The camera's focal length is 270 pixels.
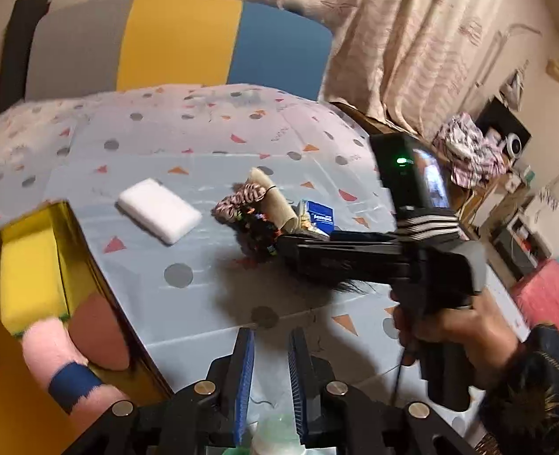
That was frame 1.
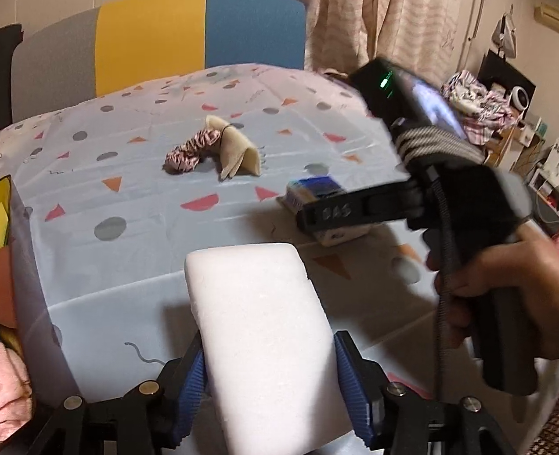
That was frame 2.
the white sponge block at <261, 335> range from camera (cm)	10.1
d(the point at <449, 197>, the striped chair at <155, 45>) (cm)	96.1
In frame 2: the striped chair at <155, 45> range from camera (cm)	68.0
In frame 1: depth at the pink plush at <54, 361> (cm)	12.2
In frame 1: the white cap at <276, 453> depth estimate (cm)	12.6
